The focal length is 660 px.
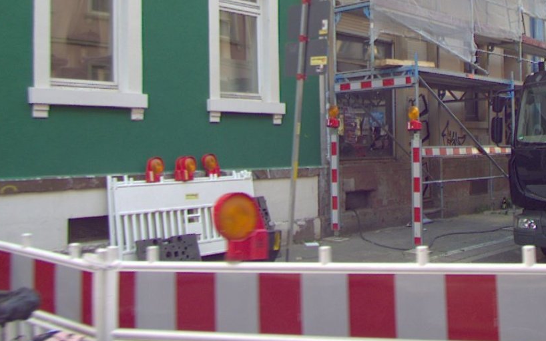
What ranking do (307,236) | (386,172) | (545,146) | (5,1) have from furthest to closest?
(386,172), (307,236), (545,146), (5,1)

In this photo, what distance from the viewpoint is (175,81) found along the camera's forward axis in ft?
27.6

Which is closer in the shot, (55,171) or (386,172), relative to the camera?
(55,171)

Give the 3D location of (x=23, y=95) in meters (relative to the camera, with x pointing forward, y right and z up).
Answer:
(7.10, -2.58, 0.76)

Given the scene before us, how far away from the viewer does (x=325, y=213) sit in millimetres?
10311

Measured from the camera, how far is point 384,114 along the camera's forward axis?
12.0 metres

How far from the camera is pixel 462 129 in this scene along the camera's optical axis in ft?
44.2

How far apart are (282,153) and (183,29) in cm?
235

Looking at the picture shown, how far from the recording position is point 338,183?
1010 cm

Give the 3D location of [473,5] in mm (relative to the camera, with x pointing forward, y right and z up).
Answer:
(11670, 3653, 2891)

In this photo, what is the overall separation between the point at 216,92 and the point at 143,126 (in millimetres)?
1248

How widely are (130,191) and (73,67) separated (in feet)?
5.84

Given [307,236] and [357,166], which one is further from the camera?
[357,166]

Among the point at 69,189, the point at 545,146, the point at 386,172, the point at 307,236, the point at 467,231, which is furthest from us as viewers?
the point at 386,172

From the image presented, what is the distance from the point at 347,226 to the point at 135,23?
4.63 meters

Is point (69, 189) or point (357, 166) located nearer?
point (69, 189)

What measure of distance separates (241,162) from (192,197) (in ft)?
3.73

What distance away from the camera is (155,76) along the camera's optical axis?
8.20m

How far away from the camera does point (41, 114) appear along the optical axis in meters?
7.24

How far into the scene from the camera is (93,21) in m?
8.67

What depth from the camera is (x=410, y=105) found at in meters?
12.5

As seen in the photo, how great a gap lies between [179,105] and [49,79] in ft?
5.38

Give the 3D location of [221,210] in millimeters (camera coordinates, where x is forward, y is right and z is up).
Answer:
(8686, -646, -495)
